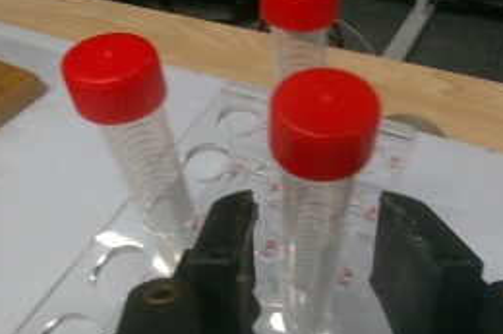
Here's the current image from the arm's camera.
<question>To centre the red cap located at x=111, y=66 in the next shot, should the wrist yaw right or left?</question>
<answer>left</answer>
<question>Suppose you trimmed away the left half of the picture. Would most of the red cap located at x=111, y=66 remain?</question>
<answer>no</answer>
